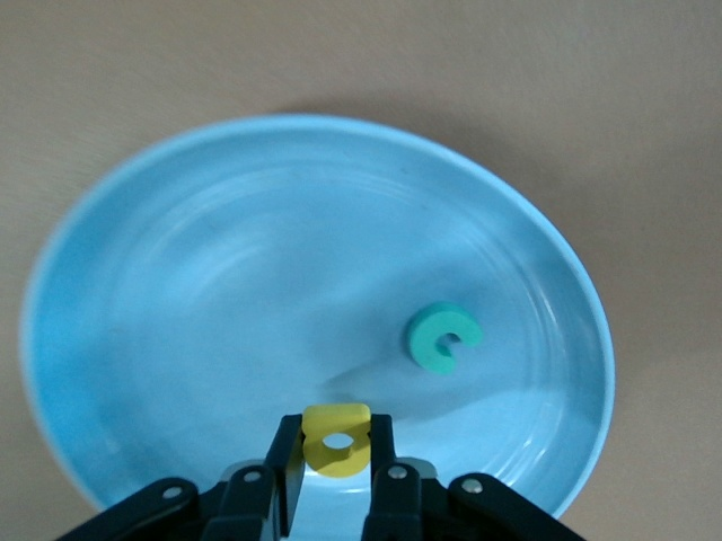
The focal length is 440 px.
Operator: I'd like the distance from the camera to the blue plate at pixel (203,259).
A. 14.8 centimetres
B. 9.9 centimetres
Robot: A
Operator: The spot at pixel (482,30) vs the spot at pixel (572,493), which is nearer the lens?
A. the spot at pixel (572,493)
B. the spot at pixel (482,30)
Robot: B
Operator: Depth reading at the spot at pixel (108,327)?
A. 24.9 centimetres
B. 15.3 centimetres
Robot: B
